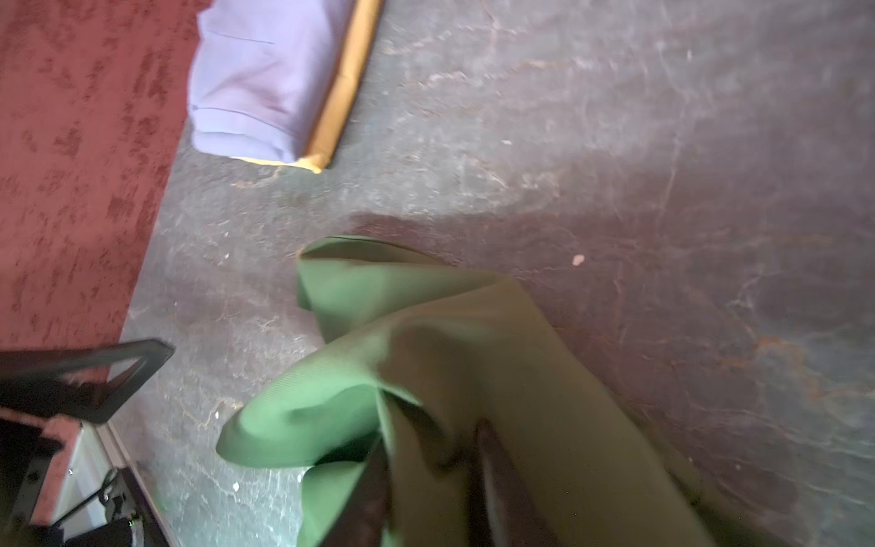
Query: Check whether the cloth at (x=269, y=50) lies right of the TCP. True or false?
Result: False
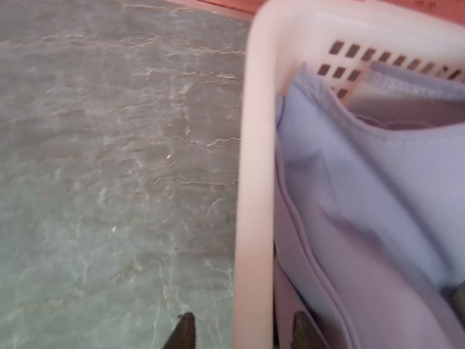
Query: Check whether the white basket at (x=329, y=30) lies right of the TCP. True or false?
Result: True
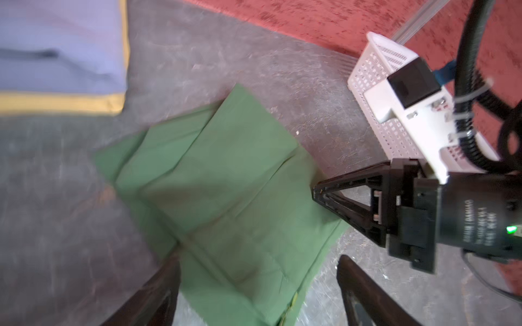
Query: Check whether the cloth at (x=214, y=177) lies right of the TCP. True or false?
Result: False
